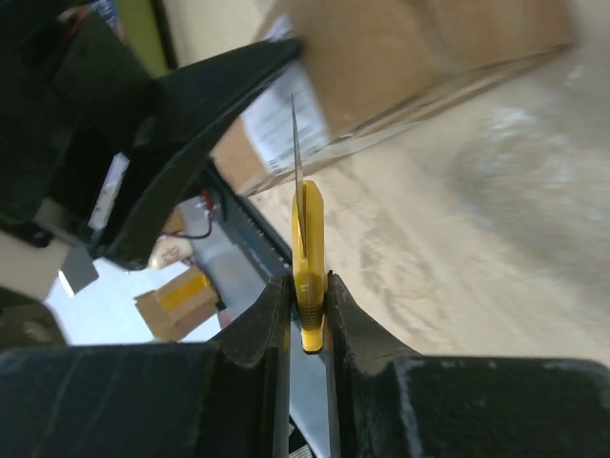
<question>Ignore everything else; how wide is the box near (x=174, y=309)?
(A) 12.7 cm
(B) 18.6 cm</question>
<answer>B</answer>
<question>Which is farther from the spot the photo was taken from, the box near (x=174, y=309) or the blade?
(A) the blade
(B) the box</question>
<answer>B</answer>
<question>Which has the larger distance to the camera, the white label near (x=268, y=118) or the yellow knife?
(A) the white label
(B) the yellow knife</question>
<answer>A</answer>
